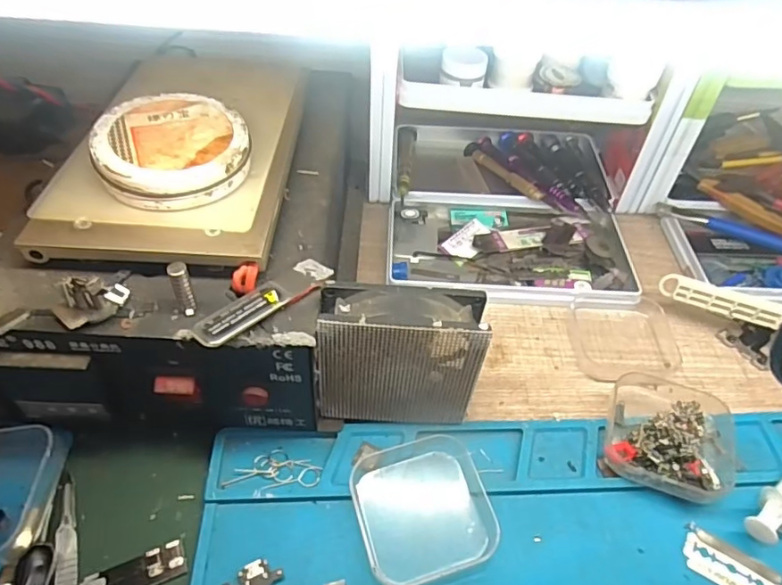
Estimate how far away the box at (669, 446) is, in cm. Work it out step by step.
Endpoints: (602, 441), (735, 441)
Physical size ≈ 7.2 cm
Size in the image = 735 - 602 = 133 px
Focal length ≈ 540 px
Depth = focal length * physical size / size in the image = 540 * 7.2 / 133 = 29.2 cm
